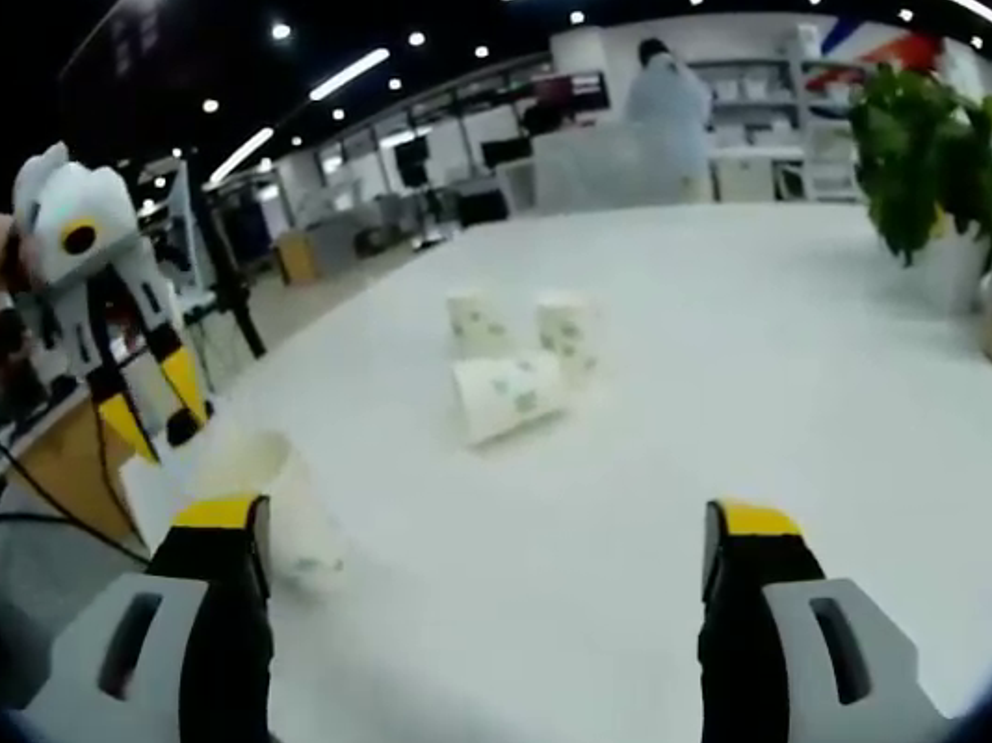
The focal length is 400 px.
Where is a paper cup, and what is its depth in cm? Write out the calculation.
Position in the image: (506, 392)
Edge pixels: (504, 356), (518, 428)
Size in pixels = √((518 − 504)² + (428 − 356)²) = 73 px
True size ≈ 5.7 cm
Depth = focal length × true size ÷ size in pixels = 400 × 5.7 ÷ 73 = 31.2 cm
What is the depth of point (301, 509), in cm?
18.1
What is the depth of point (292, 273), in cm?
499.9
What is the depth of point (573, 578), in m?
0.186
